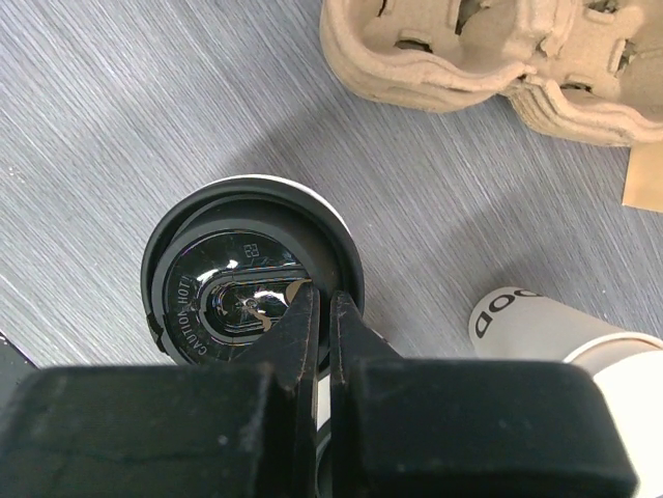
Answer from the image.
Query: Depth of pixel (415, 315) from the viewer?
Result: About 30.7 cm from the camera.
Query: What's the depth of pixel (420, 166) in this frame?
Result: 27.9 cm.
Query: depth from camera for pixel (549, 234)
Result: Looks like 30.3 cm.
Query: From this vantage point, how far off is pixel (65, 132)?
Result: Maybe 24.9 cm.
Query: How far is pixel (65, 132) located from pixel (420, 166)?
Result: Around 22.8 cm, point to point.
Query: Determine whether pixel (164, 358) or pixel (338, 285) is closer to the camera.
Result: Looks like pixel (338, 285).
Query: the depth at pixel (345, 181)?
Result: Close to 27.6 cm.
